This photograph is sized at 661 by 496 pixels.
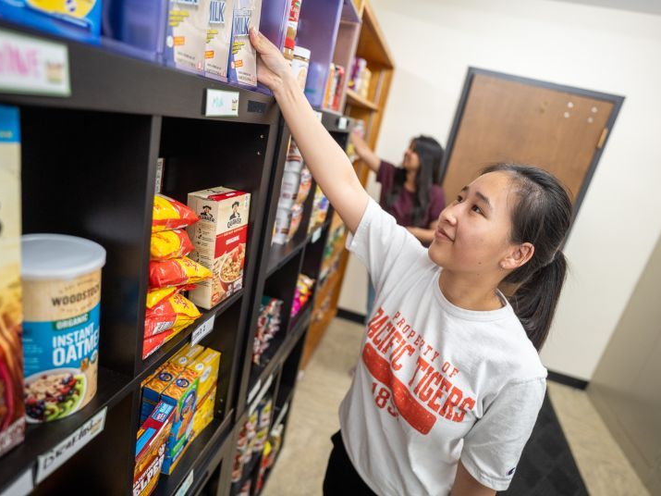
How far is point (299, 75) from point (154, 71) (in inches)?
24.8

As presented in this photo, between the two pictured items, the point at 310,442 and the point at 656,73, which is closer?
the point at 310,442

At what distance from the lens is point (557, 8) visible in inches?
120

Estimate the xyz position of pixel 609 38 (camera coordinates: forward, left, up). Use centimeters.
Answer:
(303, -216, 162)

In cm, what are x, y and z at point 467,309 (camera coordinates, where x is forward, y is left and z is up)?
(105, -37, -17)

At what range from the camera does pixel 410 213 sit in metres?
2.80

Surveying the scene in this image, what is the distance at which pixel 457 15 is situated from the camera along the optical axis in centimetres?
317

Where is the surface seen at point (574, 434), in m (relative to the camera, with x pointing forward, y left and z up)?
(3.11, -1.95, -1.49)

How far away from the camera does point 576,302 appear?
3.57 meters

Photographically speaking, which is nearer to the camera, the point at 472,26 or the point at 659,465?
the point at 659,465

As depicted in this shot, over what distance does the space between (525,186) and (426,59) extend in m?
2.75

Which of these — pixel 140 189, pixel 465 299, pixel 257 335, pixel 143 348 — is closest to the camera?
pixel 140 189

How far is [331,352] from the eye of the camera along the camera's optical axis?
3481mm

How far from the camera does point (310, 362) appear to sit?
10.8 feet

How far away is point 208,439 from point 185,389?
27cm

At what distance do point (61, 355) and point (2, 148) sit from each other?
0.30 meters

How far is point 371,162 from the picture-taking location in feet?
9.83

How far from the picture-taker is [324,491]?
140cm

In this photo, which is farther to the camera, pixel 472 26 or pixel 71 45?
pixel 472 26

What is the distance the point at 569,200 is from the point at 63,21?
3.69 ft

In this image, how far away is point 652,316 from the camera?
3111 mm

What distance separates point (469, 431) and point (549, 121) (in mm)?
3063

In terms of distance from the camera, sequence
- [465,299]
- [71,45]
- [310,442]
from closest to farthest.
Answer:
[71,45]
[465,299]
[310,442]
